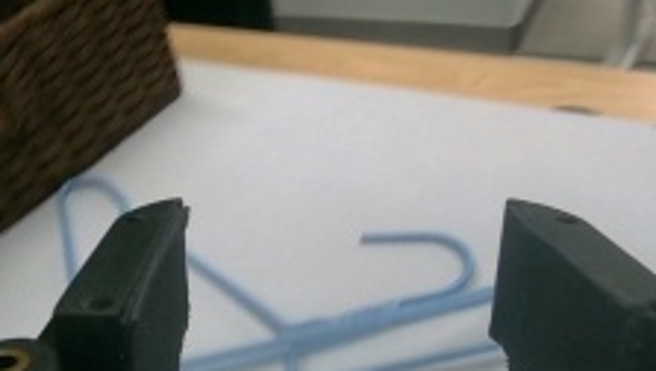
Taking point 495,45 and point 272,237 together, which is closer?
point 272,237

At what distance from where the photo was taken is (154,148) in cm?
44.4

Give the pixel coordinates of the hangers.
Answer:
(345, 322)

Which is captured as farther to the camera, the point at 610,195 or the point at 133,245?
the point at 610,195

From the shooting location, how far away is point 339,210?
0.364 meters

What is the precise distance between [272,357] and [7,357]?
0.229 m

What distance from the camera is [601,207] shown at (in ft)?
1.111

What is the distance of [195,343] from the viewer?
0.981 ft

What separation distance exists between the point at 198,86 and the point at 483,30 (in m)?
1.421

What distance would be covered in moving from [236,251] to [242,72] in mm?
212

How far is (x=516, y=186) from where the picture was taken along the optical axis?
361 millimetres

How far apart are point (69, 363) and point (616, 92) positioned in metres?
0.451

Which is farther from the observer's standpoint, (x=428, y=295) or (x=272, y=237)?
(x=272, y=237)

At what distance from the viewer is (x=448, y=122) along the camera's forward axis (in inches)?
16.59

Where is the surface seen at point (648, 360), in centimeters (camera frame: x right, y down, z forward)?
(3.6, 2.0, 7.3)

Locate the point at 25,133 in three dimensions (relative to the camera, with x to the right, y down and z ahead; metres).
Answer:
(-0.189, -0.032, 0.387)

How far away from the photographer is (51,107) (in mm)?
399

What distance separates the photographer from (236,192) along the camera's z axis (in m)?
0.390
